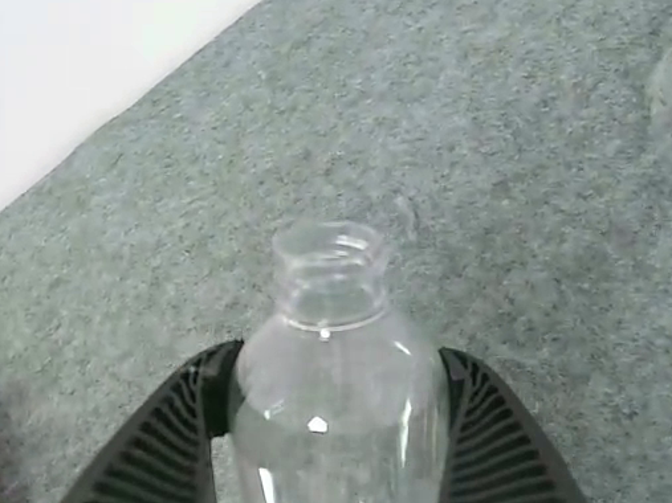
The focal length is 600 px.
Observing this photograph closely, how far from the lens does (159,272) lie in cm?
36.8

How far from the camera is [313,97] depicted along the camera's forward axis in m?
0.408

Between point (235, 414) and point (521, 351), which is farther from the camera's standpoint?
point (521, 351)

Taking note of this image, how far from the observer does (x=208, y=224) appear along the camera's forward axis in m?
0.376

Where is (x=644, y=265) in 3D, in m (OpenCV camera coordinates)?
(0.139, 0.006, 0.265)

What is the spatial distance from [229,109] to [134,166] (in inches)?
3.13

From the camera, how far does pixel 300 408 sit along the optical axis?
0.115m

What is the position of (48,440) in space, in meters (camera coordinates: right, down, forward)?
(-0.154, 0.102, 0.327)

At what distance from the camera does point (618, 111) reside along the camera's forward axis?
314mm

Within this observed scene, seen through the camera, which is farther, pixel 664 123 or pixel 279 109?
pixel 279 109

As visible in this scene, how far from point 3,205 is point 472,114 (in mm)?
344

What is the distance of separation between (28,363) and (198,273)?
0.378 feet

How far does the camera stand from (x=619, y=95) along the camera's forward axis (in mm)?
320

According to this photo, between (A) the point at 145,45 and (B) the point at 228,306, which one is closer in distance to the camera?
(B) the point at 228,306

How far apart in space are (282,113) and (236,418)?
31.9 cm

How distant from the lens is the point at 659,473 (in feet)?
0.723

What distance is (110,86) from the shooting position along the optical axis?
44.8 centimetres
